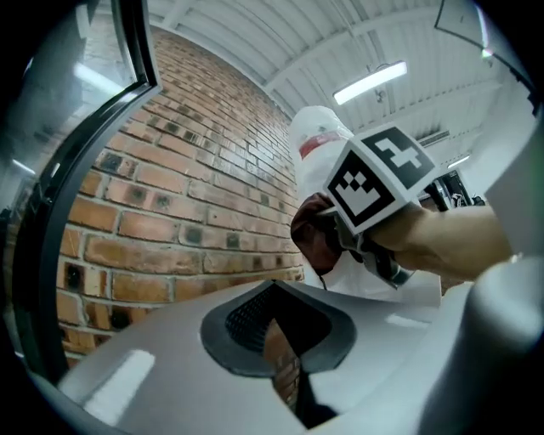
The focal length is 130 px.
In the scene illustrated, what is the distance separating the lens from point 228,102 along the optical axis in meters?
0.531

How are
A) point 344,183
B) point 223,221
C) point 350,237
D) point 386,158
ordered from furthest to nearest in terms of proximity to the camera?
1. point 223,221
2. point 350,237
3. point 344,183
4. point 386,158

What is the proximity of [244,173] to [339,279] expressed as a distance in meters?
0.440

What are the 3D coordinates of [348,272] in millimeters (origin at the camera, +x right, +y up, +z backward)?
(151, -109, -221)

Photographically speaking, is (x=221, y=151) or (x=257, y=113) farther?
(x=257, y=113)

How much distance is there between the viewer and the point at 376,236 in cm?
10.3

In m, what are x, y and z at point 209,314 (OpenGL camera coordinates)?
(-0.033, -0.052, -0.055)

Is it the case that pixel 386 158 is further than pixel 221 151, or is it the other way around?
pixel 221 151

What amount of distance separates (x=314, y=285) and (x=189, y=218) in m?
0.322

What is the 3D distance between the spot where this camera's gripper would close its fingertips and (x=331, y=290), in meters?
0.195

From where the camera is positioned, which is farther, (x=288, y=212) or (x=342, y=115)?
(x=342, y=115)

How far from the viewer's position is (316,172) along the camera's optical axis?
346mm

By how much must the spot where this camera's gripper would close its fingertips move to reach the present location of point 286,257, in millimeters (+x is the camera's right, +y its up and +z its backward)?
(49, -107, -380)

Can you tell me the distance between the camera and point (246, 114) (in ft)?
2.036

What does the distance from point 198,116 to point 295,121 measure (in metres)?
0.376

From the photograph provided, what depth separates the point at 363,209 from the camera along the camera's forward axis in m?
0.095

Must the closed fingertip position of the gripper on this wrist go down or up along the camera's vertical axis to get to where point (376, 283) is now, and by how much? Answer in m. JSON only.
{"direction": "down", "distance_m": 0.069}

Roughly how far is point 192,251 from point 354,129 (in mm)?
3042

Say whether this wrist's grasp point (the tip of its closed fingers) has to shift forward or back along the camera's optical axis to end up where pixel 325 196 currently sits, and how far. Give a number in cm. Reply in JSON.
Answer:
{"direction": "forward", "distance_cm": 12.3}

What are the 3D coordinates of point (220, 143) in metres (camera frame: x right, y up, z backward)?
(-0.185, 0.270, -0.413)

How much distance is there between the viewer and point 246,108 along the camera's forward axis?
0.657 meters

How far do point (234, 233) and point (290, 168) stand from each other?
2.019 ft

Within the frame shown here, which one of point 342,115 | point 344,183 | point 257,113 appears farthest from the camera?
point 342,115

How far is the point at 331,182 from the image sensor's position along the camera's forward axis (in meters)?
0.121

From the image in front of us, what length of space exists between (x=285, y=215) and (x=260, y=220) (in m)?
0.168

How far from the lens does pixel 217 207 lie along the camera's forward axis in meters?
0.336

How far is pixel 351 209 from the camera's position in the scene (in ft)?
0.353
